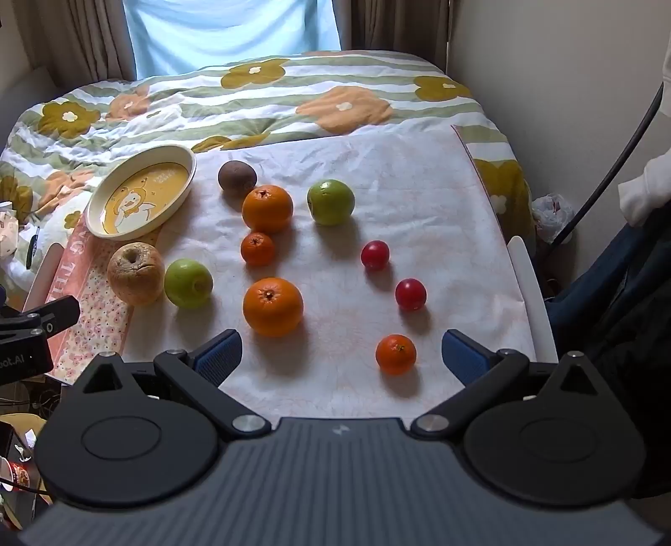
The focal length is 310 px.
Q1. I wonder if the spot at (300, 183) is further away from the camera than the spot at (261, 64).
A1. No.

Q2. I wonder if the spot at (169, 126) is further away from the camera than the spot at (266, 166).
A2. Yes.

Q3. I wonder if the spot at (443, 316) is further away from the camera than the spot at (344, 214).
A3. No.

